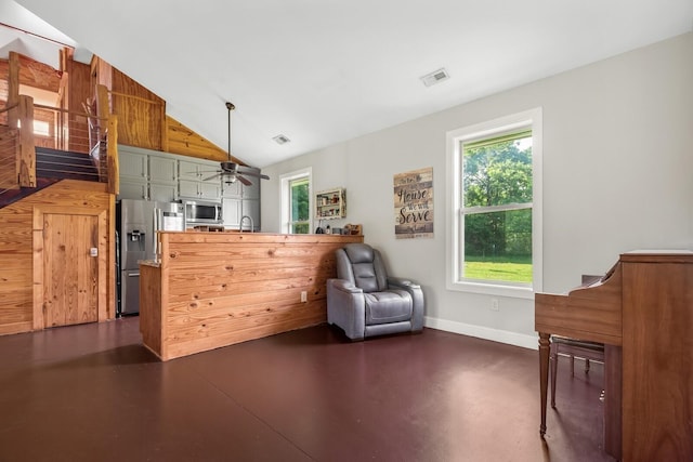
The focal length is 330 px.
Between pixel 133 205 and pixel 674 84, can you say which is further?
pixel 133 205

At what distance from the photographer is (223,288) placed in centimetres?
349

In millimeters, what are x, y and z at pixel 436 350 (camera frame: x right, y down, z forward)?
(895, 1179, 3303)

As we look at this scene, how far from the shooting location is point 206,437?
182 centimetres

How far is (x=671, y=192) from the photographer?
262cm

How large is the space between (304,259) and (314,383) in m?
1.93

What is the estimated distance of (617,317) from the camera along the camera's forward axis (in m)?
1.54

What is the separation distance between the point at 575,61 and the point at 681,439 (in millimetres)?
2967

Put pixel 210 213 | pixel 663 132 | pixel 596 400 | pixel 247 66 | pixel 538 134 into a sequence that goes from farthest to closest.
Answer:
1. pixel 210 213
2. pixel 247 66
3. pixel 538 134
4. pixel 663 132
5. pixel 596 400

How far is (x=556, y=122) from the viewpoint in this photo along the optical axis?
3195 mm

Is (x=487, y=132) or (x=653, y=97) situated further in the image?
(x=487, y=132)

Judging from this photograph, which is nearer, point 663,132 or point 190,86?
point 663,132

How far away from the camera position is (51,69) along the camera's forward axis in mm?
7141

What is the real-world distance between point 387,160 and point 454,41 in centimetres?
181

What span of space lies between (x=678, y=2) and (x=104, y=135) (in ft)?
21.4

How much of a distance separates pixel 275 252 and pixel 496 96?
119 inches

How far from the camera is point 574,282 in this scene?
10.0ft

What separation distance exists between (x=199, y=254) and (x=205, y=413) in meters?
1.62

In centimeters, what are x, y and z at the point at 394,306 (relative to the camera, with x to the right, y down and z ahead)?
(54, 85, 376)

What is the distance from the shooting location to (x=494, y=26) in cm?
279

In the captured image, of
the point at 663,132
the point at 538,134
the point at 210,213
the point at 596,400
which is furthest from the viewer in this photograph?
the point at 210,213

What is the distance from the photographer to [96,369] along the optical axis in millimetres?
2855

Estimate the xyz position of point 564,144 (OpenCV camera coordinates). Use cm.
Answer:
(205, -82, 314)
